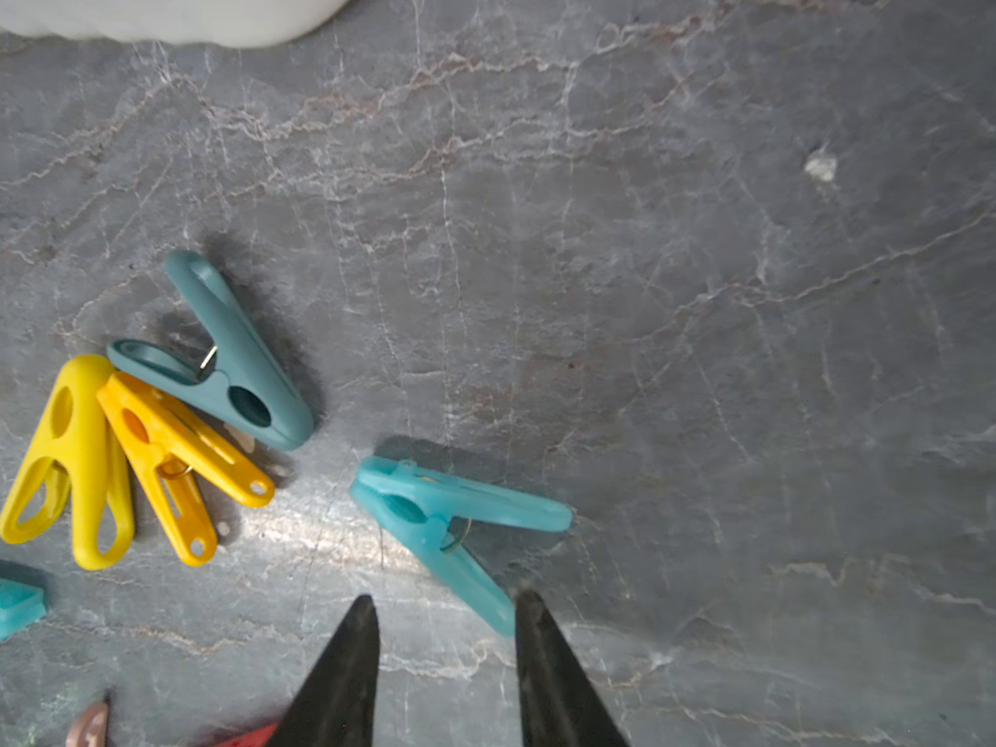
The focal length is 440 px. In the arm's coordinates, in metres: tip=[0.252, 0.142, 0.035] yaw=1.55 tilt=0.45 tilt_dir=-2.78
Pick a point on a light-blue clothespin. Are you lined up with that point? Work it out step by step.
Light-blue clothespin: at (433, 517)
Going straight down, the gripper lands at: (451, 584)
Error right in the picture: about -0.005 m
Error up in the picture: about 0.016 m
Picture right, in the arm's axes = (cos(yaw), sin(yaw)) = (cos(1.55), sin(1.55)) = (0.021, 1.000)
Picture up, in the arm's axes = (-sin(yaw), cos(yaw)) = (-1.000, 0.021)
Move = error right * picture right + error up * picture up = -0.005 * (0.021, 1.000) + 0.016 * (-1.000, 0.021) = (-0.016, -0.005) m
New position = tip + move = (0.252, 0.142) + (-0.016, -0.005) = (0.236, 0.137) m
Distance to move = sqrt((-0.016)^2 + (-0.005)^2) = 0.017 m
Lined up (within 0.02 m)? 0.017 < 0.02, so yes
